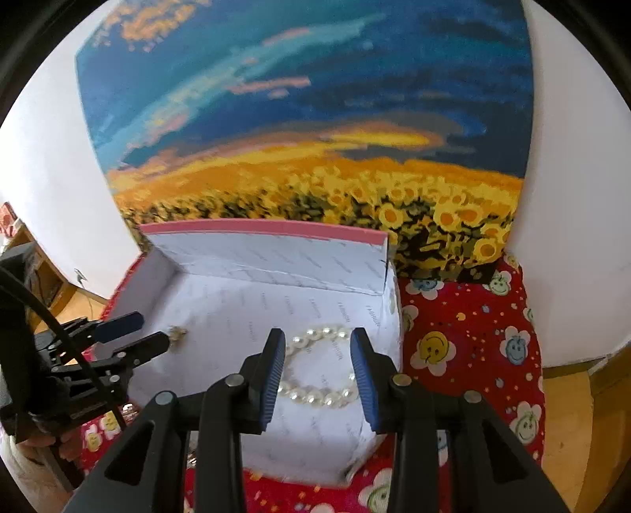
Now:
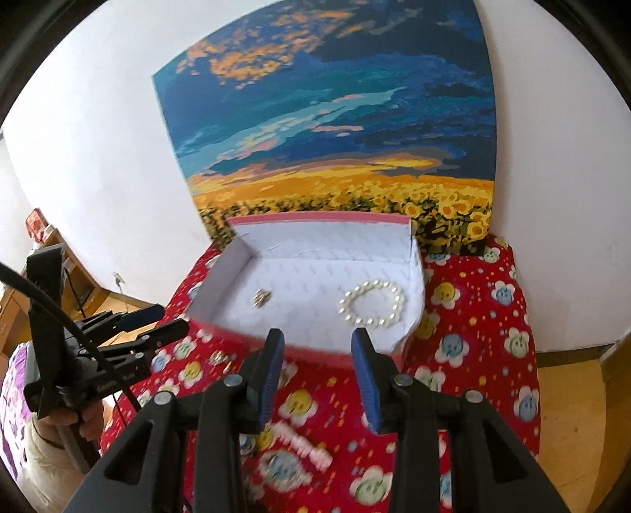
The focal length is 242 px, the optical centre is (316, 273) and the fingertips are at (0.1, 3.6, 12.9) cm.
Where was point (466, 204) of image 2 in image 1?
[477, 211]
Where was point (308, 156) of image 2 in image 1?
[229, 132]
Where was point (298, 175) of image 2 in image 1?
[218, 161]
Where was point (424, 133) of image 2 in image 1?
[418, 89]
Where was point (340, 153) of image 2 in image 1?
[276, 123]
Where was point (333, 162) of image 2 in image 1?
[265, 139]
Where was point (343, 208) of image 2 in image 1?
[282, 210]
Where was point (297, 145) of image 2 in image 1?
[214, 117]
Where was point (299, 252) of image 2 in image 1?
[227, 271]
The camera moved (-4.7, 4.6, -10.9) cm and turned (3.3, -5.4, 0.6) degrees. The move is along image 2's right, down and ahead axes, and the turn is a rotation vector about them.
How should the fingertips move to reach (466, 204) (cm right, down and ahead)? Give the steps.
Same point in image 1: (477, 211)
Lens distortion: too large to triangulate
Depth by eye ≈ 26.0 cm
Right of the camera ≈ 19.3 cm
Down from the camera ≈ -8.9 cm
Offset = (right, down, depth) − fingertips = (19.3, -8.9, 26.0) − (0.1, 3.6, 12.9) = (19.2, -12.5, 13.1) cm
Between the fingers? no
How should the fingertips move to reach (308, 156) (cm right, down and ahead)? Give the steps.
Same point in image 1: (229, 132)
Lens distortion: too large to triangulate
Depth by eye ≈ 28.9 cm
Right of the camera ≈ -1.0 cm
Down from the camera ≈ -15.3 cm
Offset = (right, down, depth) − fingertips = (-1.0, -15.3, 28.9) − (0.1, 3.6, 12.9) = (-1.1, -18.9, 16.0) cm
Between the fingers? no
